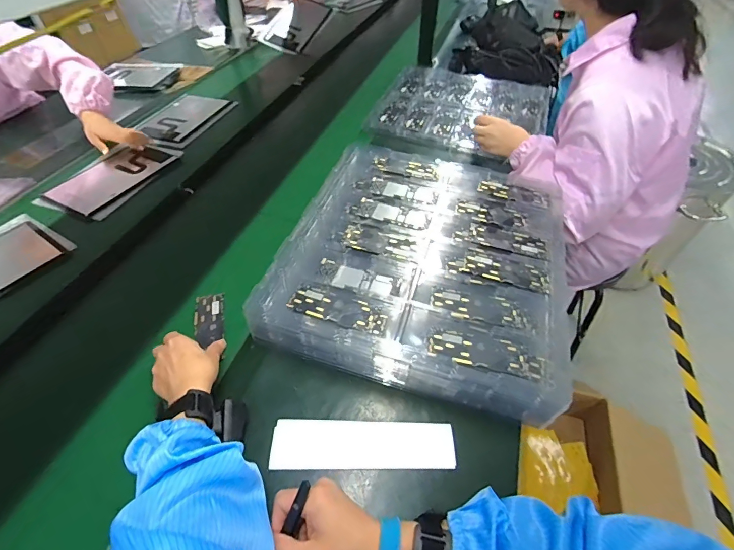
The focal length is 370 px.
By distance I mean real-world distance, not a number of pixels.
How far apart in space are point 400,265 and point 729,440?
139.3 cm

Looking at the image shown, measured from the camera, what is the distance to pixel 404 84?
3.641 feet

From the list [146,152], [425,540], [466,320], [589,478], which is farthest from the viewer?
[589,478]

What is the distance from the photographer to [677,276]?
5.007 ft

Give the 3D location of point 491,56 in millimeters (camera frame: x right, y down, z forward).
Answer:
(384, -677, 1150)

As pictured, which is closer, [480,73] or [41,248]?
[41,248]

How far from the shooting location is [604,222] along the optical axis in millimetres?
790

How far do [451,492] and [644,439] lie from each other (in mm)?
1092

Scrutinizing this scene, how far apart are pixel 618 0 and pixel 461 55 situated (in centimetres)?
61.0

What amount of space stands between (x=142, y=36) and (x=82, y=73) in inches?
66.66

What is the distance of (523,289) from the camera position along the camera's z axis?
21.09 inches

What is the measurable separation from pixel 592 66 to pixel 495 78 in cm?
55.6

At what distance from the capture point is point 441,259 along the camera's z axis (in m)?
0.57

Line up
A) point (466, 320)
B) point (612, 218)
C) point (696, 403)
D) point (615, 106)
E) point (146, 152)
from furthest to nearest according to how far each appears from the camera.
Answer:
point (696, 403), point (146, 152), point (612, 218), point (615, 106), point (466, 320)

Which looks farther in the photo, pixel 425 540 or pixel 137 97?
pixel 137 97

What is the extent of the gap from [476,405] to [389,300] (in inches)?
6.96

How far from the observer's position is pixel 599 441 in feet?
3.49

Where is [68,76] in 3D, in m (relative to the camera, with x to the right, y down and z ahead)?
(-0.727, -0.484, 0.907)

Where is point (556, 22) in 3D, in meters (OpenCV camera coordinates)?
(1.052, -1.403, 2.069)

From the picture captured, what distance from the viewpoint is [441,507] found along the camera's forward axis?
419 mm

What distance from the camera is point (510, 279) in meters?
0.55

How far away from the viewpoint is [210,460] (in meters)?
0.33

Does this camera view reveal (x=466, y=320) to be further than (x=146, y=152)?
No
